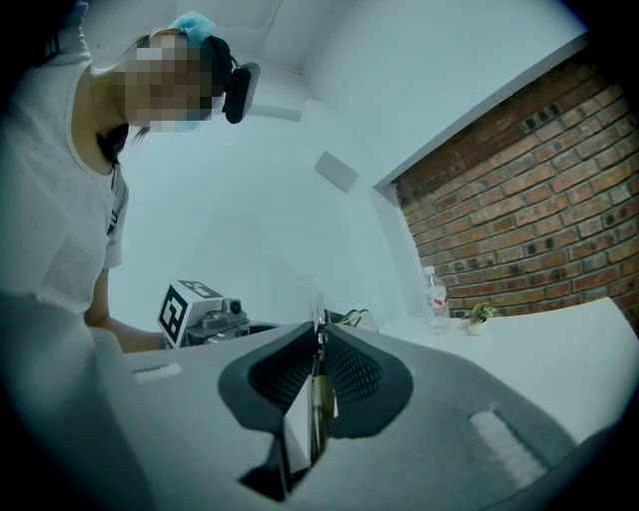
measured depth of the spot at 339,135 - 76.2 cm
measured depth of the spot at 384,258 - 66.9 cm
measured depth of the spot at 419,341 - 38.8 cm
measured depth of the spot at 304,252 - 63.4 cm
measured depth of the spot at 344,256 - 70.3 cm
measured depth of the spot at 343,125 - 74.3 cm
